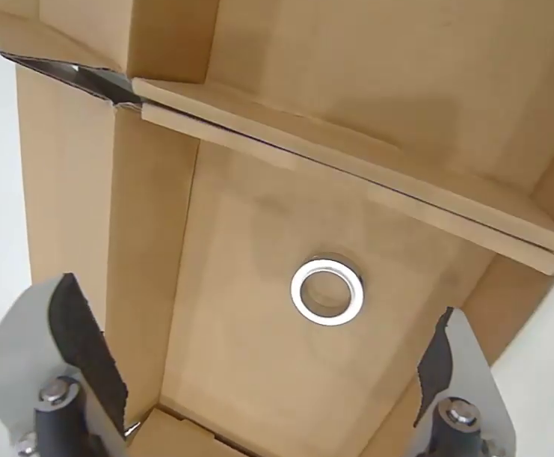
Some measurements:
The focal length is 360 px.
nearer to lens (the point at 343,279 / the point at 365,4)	The point at 365,4
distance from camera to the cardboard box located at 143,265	25.7cm
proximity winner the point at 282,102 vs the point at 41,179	The point at 282,102
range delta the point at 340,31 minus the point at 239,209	-4.7cm
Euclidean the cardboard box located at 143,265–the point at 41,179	23.0cm
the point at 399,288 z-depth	23.7cm
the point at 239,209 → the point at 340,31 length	12.0cm
